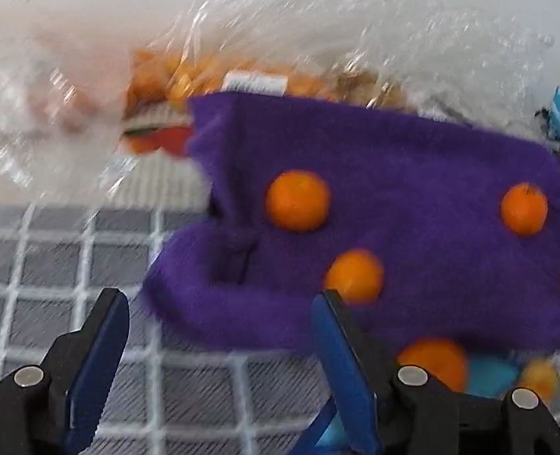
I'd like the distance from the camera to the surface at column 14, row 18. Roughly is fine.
33 cm
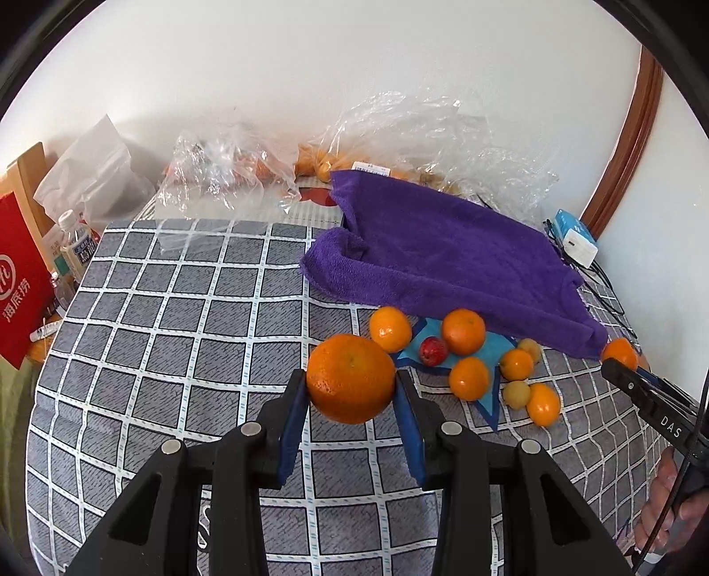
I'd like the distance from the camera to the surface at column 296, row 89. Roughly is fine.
34 cm
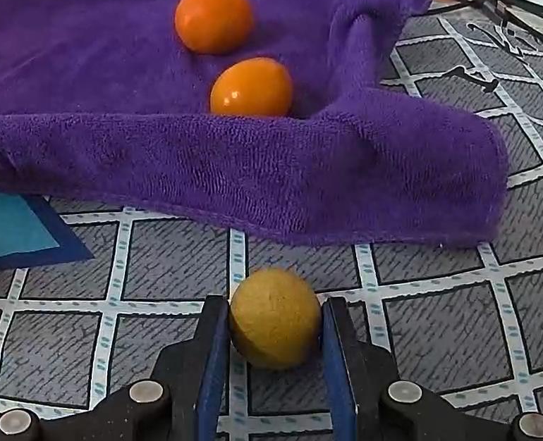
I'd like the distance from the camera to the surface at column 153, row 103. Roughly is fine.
20 cm
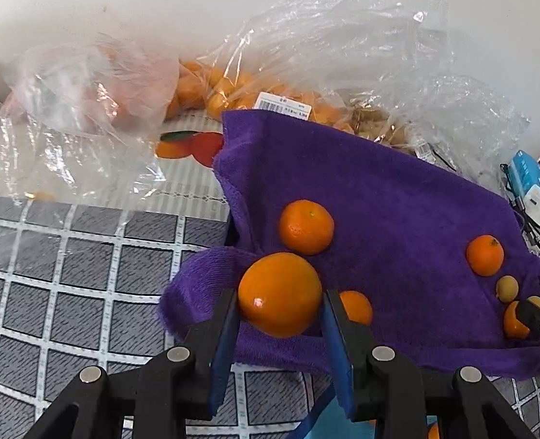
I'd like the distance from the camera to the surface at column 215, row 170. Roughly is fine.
20 cm
